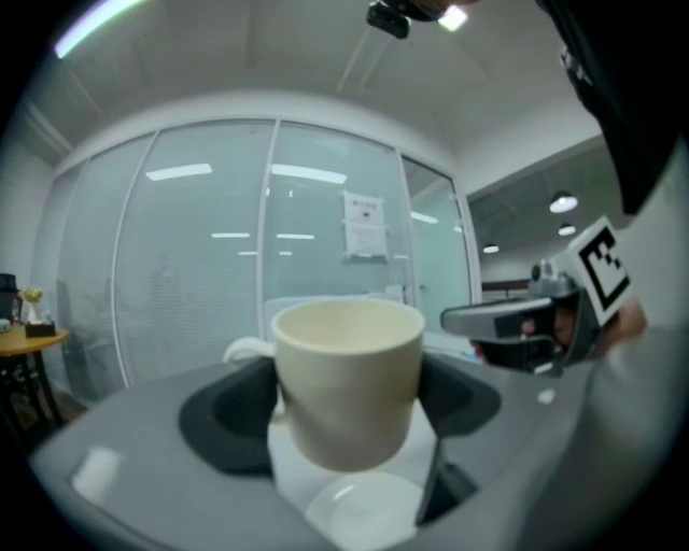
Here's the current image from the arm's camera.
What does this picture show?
A cream-coloured cup is held between the dark fingers of my gripper above a grey table, with a glass-walled room in the background.

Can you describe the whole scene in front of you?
My gripper is holding a cream cup above a grey surface, with a white saucer-like dish below it. On the right, a hand is near another gripper-like device carrying a black-and-white square marker. Behind the table are frosted glass panels with papers posted on one of them, and a small wooden table with yellow flowers stands at the far left.

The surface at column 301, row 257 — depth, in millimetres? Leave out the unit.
913

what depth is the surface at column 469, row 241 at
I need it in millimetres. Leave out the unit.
1549

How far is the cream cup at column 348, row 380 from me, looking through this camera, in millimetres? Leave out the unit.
48

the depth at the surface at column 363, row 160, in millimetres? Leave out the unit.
1145

